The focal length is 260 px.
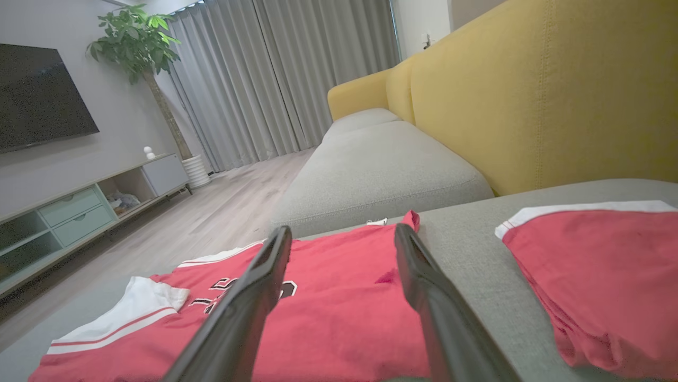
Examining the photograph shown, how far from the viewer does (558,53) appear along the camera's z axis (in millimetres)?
406

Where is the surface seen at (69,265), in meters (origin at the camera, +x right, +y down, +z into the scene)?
(-2.047, 0.400, 1.892)

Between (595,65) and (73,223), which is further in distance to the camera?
(73,223)

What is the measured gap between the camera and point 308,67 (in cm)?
331.7

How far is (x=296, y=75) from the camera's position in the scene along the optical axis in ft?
11.03

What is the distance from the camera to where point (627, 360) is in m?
0.13

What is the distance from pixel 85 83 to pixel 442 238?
3.38 metres

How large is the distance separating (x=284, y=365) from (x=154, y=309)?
0.20 meters

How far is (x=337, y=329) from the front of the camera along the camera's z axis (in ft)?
0.69

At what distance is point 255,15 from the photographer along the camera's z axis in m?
3.12

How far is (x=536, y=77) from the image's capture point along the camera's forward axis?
1.435ft

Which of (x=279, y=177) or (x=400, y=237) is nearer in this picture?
(x=400, y=237)

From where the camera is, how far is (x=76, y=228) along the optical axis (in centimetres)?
173.5

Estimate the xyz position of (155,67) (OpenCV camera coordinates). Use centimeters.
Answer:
(-194.1, -152.8, 268.6)

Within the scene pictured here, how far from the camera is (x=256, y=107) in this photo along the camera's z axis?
356.1cm

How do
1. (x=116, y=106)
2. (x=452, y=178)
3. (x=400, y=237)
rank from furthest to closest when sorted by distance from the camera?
(x=116, y=106) > (x=452, y=178) > (x=400, y=237)

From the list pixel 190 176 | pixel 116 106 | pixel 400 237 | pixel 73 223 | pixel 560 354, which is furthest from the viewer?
pixel 190 176

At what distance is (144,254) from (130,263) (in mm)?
91

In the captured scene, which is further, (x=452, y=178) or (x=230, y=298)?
(x=452, y=178)

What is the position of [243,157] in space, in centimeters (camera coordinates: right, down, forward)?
(-141.5, -80.4, 385.3)

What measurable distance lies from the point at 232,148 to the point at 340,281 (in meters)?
3.99

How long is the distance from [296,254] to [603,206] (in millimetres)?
335

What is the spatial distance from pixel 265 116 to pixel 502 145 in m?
3.54
